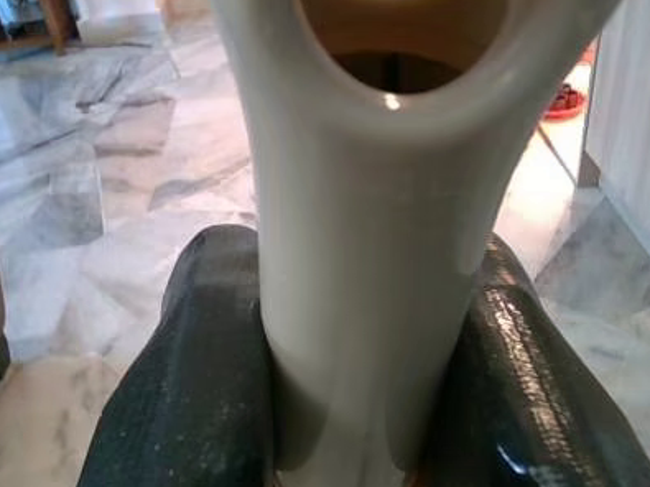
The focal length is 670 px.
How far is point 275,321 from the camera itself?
68 mm

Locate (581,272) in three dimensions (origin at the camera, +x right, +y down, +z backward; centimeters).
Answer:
(44.8, 4.9, -119.8)

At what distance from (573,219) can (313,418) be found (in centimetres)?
133.5

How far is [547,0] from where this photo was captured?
61mm

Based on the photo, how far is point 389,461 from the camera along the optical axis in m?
0.078

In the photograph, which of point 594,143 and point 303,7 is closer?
point 303,7

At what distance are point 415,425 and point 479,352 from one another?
0.011 metres

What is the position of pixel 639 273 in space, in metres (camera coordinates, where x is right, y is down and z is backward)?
(0.539, 0.051, -1.179)

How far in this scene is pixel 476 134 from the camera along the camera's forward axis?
0.063 meters

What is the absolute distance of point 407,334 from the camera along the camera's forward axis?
2.52 inches

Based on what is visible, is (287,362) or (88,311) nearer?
(287,362)

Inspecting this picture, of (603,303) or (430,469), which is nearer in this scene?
(430,469)

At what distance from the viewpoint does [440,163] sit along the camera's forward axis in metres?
0.064

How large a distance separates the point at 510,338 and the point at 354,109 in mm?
31

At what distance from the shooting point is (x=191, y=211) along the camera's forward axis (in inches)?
58.64

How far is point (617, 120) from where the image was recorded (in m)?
1.192

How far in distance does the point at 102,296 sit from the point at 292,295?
1303 mm
